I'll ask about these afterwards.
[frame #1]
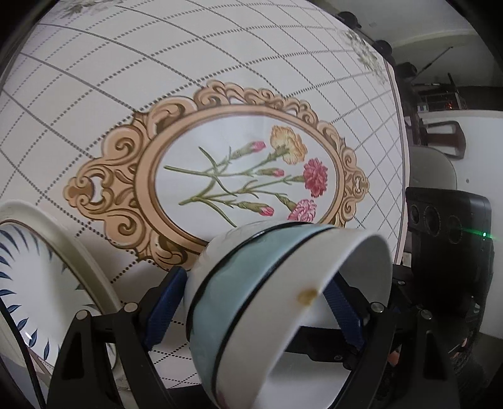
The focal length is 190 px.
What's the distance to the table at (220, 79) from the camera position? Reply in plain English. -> From the look of it, the table at (220, 79) is 157 mm from the camera.
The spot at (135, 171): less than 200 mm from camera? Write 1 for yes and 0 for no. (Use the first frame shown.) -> 1
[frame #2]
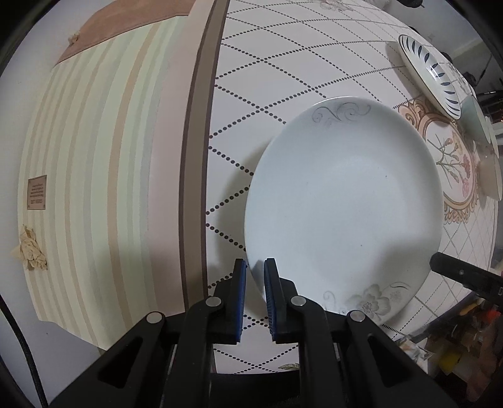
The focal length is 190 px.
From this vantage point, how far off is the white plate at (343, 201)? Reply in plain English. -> Seen from the camera, the white plate at (343, 201) lies at a depth of 151 mm.
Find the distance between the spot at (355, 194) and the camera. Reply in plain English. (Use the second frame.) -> The z-distance from the camera to the spot at (355, 194) is 150 mm.
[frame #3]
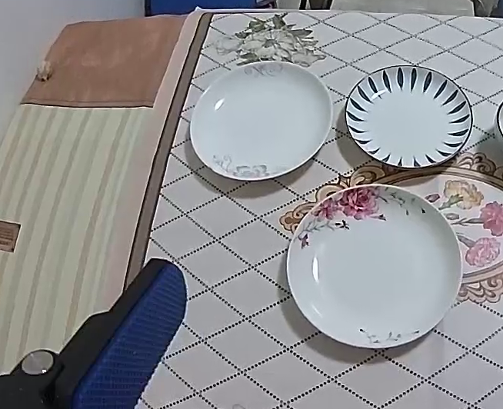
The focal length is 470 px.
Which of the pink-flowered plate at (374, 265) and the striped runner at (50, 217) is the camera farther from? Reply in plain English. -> Between the pink-flowered plate at (374, 265) and the striped runner at (50, 217), the more distant from the lens is the striped runner.
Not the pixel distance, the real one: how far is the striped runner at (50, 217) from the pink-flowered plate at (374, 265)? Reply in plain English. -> The vector from the striped runner at (50, 217) to the pink-flowered plate at (374, 265) has a length of 483 mm.
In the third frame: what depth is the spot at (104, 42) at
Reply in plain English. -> From where the picture was taken, the spot at (104, 42) is about 836 mm away.
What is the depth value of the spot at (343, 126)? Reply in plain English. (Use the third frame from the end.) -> The range from the camera to the spot at (343, 126) is 235 mm.
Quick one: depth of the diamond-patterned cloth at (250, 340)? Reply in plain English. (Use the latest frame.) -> The diamond-patterned cloth at (250, 340) sits 542 mm from the camera.
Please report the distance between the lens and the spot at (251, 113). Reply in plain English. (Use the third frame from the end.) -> The depth of the spot at (251, 113) is 176 mm.
